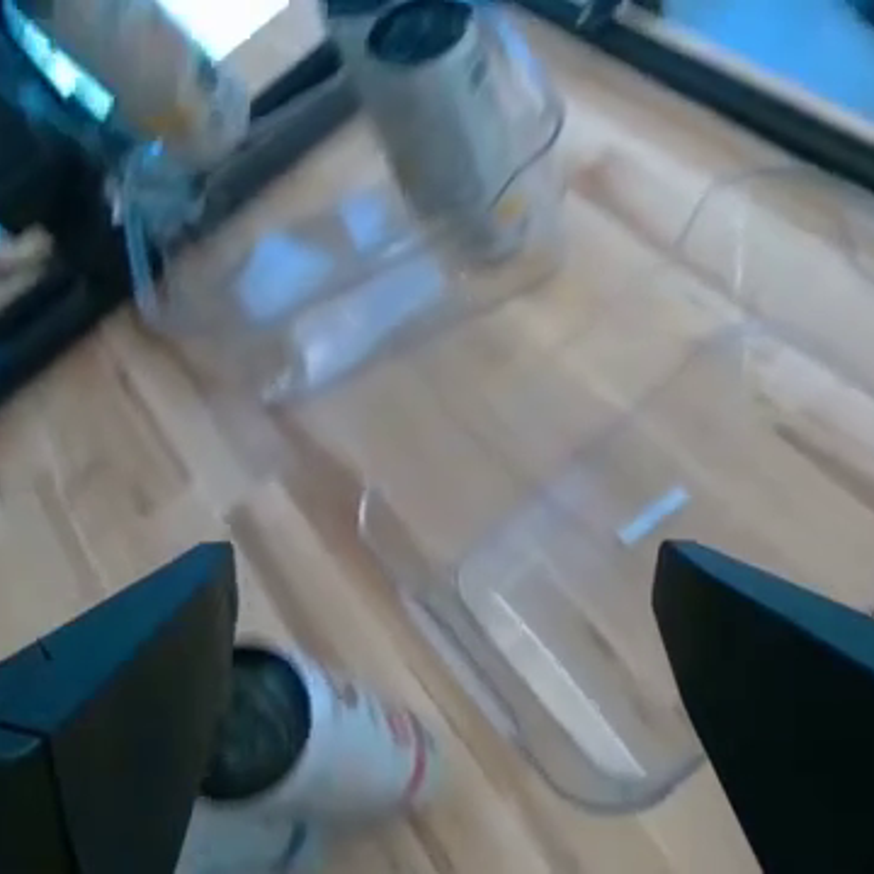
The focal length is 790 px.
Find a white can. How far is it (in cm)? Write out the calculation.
Pixel: (362, 773)
Edge pixels: (319, 819), (343, 678)
Apparent size = √((343 − 319)² + (819 − 678)²) = 143 px
Physical size ≈ 5.2 cm
Depth = focal length × physical size ÷ apparent size = 790 × 5.2 ÷ 143 = 28.7 cm
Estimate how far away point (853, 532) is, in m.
0.368
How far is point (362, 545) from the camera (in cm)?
45.5
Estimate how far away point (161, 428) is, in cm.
54.8
